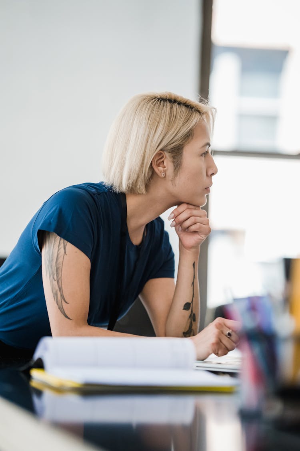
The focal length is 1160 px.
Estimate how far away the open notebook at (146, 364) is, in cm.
132.3
